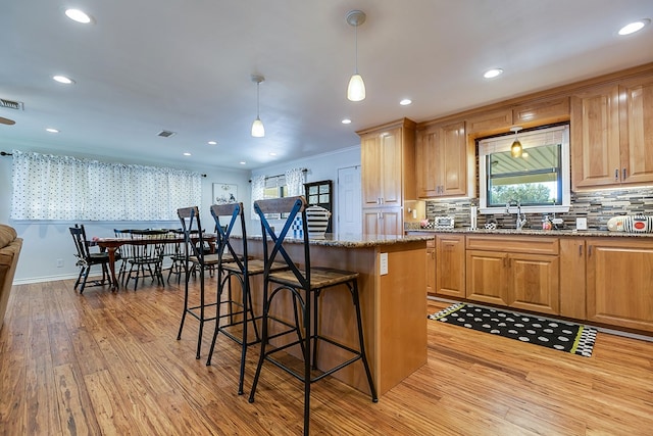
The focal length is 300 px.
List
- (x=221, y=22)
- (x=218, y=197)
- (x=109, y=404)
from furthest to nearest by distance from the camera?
(x=218, y=197) → (x=221, y=22) → (x=109, y=404)

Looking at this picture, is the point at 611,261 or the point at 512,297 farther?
the point at 512,297

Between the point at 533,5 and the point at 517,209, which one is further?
the point at 517,209

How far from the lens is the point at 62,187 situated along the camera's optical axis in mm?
5320

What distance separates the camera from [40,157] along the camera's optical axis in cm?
511

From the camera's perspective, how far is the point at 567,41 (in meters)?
2.26

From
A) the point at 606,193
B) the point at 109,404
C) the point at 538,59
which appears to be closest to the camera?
the point at 109,404

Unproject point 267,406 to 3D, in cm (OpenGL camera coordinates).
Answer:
(-32, -104, -166)

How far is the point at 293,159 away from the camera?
6.59 m

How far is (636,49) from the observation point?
2.39m

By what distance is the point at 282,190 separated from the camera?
7207mm

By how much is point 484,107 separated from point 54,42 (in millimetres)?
4109

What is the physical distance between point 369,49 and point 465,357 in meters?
2.45

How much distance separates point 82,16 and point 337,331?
2.60 meters

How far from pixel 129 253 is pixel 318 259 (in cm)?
528

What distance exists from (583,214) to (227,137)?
4.78m

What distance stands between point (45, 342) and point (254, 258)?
1871 millimetres

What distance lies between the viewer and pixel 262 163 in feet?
23.0

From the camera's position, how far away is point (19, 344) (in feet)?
8.10

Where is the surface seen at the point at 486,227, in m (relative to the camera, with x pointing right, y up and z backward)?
(2.04, -0.12, -3.84)

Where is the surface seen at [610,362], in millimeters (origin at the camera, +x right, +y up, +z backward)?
(2019, -1029, -2129)

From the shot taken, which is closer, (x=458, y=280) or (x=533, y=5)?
(x=533, y=5)

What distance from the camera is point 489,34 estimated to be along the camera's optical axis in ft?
7.11
